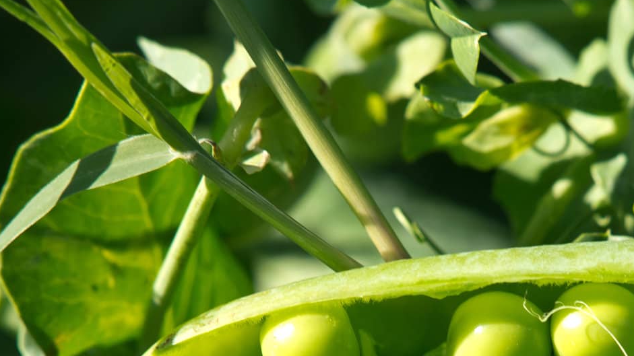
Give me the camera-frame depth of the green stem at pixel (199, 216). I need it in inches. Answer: 5.4 in.
